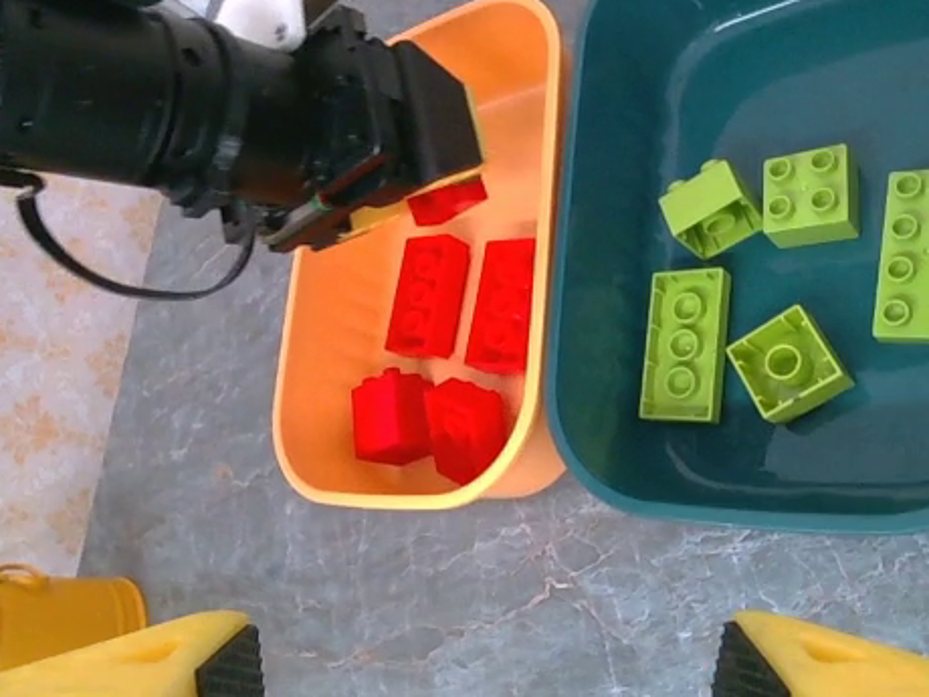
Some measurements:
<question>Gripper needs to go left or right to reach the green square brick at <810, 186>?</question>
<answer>right</answer>
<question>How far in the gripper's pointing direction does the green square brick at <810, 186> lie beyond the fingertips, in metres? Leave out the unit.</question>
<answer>0.231</answer>
